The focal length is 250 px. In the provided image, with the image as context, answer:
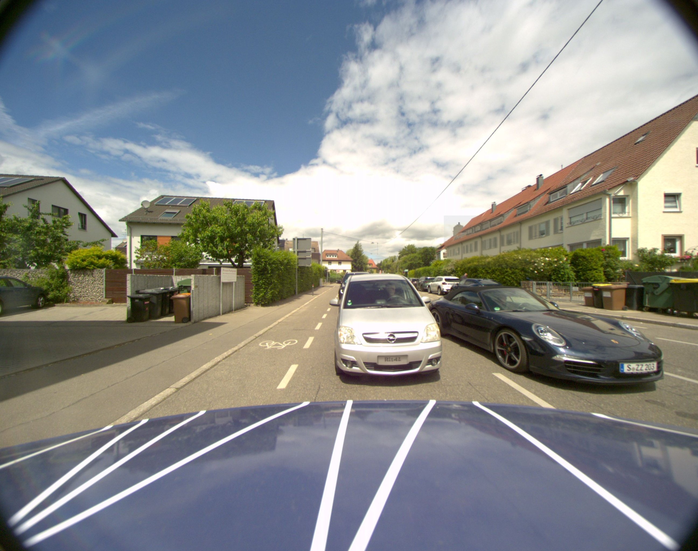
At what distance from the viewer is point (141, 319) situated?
321 inches

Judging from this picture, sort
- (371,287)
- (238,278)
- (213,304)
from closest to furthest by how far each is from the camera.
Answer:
(371,287) → (213,304) → (238,278)

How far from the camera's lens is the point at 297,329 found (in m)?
7.99

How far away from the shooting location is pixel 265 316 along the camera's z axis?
10.5m

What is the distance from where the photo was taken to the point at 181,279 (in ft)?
39.2

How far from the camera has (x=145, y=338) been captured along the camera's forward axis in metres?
6.72

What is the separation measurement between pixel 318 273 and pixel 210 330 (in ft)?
82.4

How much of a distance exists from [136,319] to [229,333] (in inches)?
135

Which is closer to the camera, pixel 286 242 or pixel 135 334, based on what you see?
pixel 135 334

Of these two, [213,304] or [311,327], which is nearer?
[311,327]

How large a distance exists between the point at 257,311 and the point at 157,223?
18.7 meters

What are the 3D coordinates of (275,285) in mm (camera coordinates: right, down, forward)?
(-4100, 367, 13343)

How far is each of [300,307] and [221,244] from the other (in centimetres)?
527

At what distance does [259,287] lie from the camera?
40.4 ft

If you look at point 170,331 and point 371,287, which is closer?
point 371,287

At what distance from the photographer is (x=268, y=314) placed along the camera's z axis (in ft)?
36.2

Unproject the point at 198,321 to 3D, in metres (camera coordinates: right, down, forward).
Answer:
(-5.30, 1.50, 8.55)

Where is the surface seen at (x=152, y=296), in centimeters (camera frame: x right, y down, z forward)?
(-694, 65, 858)

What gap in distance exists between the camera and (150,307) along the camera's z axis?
8592 mm

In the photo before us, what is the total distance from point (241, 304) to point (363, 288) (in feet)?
29.3

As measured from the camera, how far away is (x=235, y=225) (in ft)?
40.3

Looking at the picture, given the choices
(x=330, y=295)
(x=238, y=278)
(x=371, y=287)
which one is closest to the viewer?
(x=371, y=287)

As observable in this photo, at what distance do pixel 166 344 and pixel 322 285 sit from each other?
2983 cm
